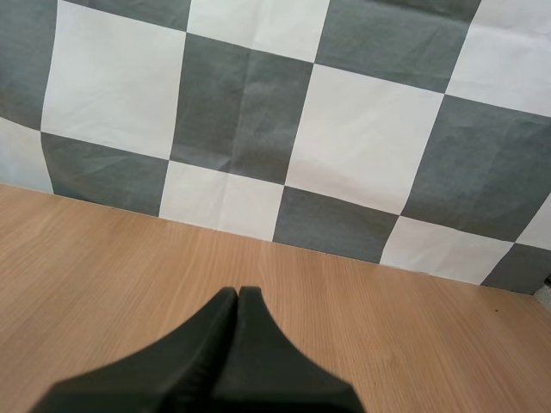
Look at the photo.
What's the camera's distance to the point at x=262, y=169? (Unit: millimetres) 440 millimetres.
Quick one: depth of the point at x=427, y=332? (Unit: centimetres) 37 centimetres.
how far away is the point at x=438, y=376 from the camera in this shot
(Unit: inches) 13 inches.
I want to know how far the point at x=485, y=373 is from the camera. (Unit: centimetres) 34 centimetres.
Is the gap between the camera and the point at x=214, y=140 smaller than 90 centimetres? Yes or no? Yes.
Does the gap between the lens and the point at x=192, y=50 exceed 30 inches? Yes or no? No.
